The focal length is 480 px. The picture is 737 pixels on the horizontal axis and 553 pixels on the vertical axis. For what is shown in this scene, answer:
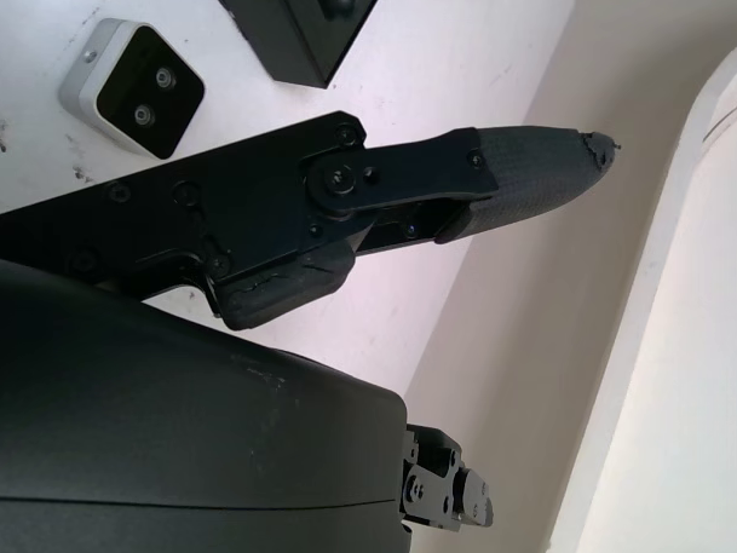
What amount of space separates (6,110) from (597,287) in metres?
1.107

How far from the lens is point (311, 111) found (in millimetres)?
318

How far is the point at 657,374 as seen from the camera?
919mm

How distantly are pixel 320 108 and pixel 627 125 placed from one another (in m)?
1.072

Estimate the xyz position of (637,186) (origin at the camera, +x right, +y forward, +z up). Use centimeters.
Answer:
(62.8, 109.7, 21.0)

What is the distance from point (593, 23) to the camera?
1039 mm

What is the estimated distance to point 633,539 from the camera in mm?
855

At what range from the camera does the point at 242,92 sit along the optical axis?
26.0cm

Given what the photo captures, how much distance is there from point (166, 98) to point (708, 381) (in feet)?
3.393

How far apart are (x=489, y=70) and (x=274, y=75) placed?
0.448m

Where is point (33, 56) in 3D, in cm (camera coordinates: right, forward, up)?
(-12.0, 16.9, 7.9)

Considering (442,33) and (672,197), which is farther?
(672,197)

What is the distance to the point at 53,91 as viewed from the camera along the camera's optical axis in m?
0.178

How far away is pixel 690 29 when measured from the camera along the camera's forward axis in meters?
1.036

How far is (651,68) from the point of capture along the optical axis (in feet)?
3.626

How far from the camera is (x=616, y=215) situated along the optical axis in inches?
43.41

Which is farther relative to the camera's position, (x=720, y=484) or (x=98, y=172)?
(x=720, y=484)

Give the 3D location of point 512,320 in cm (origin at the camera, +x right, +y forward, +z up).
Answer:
(33.1, 108.9, -10.0)

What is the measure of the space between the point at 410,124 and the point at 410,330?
1.164 feet

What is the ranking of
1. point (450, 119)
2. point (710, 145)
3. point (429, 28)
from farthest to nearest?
point (710, 145) → point (450, 119) → point (429, 28)

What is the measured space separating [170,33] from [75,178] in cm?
7.7

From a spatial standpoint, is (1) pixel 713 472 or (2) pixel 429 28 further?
(1) pixel 713 472

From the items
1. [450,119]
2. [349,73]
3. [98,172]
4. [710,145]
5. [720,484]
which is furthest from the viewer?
[710,145]
